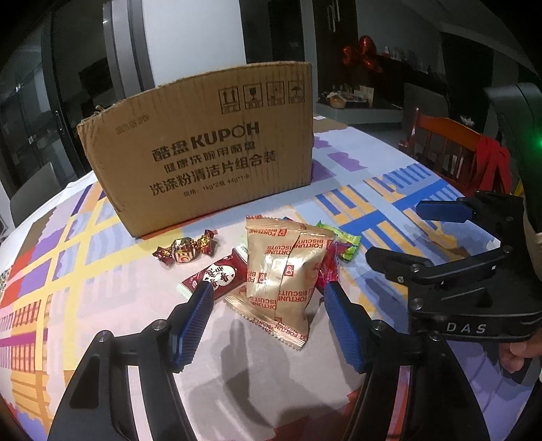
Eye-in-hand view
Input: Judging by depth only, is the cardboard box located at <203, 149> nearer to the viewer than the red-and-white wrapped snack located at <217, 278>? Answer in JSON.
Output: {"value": false}
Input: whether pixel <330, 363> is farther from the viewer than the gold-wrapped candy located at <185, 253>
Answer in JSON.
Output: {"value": false}
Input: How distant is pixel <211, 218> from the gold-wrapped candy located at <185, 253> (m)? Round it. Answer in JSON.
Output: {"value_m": 0.06}
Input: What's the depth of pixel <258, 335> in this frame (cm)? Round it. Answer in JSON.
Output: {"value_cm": 13}
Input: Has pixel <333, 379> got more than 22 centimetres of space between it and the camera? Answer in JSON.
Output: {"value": false}
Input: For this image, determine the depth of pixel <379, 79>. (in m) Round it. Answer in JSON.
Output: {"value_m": 1.92}
